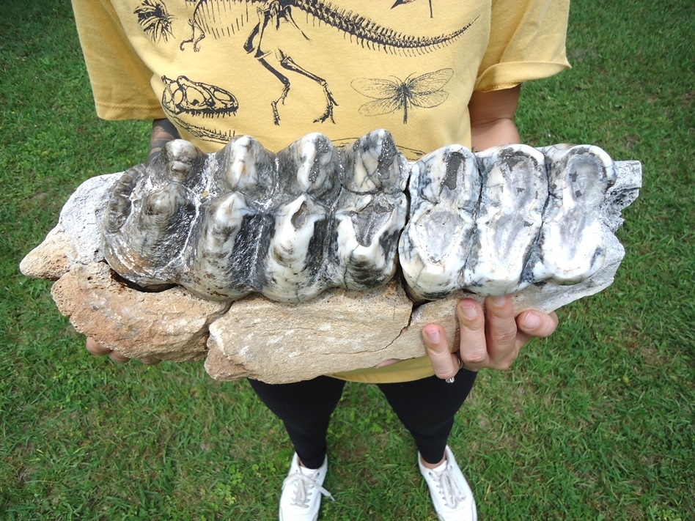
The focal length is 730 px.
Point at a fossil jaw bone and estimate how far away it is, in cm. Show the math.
Location: (359, 217)
Edge pixels: (103, 228), (605, 214)
Apparent span = √((605 − 103)² + (228 − 214)²) = 502 px
True span ≈ 28.5 cm
Depth = focal length × true span ÷ apparent span = 730 × 28.5 ÷ 502 = 41.4 cm
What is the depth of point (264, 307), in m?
0.456
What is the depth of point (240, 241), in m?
0.412
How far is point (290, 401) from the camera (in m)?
0.593
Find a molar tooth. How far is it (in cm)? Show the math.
Location: (369, 212)
Edge pixels: (357, 289), (380, 130)
Apparent span = √((380 − 357)² + (289 − 130)²) = 161 px
True span ≈ 9.2 cm
Depth = focal length × true span ÷ apparent span = 730 × 9.2 ÷ 161 = 41.7 cm
